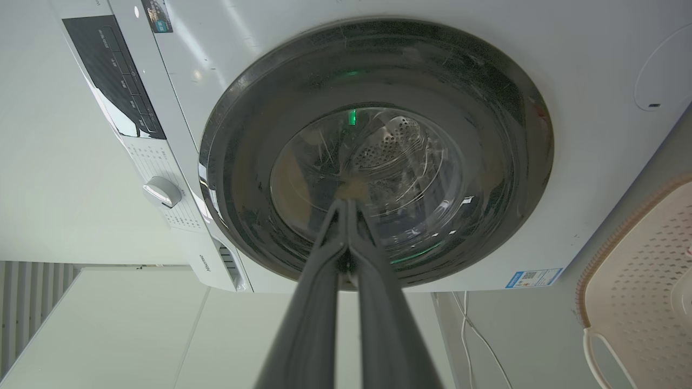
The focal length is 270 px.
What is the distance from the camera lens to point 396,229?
52.1cm

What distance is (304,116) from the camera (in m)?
0.324

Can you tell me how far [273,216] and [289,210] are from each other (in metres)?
0.029

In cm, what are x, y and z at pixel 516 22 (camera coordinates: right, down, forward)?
(19.2, -18.9, 28.8)

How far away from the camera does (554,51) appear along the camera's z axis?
0.307 meters

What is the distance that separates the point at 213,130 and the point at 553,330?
0.863 meters

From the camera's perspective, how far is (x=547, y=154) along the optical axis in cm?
34.9

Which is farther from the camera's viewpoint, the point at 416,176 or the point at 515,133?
the point at 416,176

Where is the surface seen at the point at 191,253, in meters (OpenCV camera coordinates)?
(-0.314, 0.127, 0.545)

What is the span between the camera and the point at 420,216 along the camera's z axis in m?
0.494

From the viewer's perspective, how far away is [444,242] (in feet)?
1.564

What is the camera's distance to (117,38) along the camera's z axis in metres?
0.322

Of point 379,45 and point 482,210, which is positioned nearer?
point 379,45

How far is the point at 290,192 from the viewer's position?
43.5 centimetres

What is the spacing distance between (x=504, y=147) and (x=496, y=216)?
0.410 feet

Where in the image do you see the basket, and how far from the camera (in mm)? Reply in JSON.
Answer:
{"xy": [638, 270], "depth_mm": 374}

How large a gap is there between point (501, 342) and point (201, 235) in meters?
0.973

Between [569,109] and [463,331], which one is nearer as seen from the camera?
[569,109]
